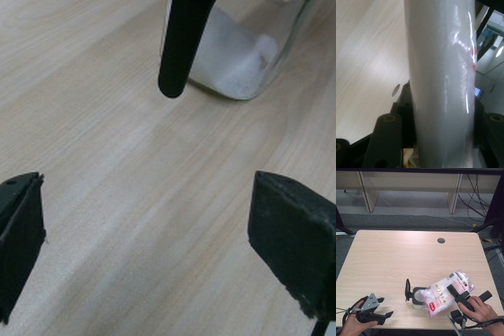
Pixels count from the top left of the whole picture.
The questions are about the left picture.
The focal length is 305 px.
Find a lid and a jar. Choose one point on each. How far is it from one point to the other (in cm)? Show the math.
Lid: pixel (179, 42), depth ~ 13.9 cm
Jar: pixel (238, 48), depth ~ 22.2 cm
Difference across the image ~ 6.6 cm
Depth difference = 22.2 - 13.9 = 8.3 cm
Distance = sqrt(difference across the image**2 + depth difference**2) = sqrt(6.6**2 + 8.3**2) = 10.6 cm
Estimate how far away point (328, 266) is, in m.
0.067
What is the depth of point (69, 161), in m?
0.164
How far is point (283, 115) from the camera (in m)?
0.185
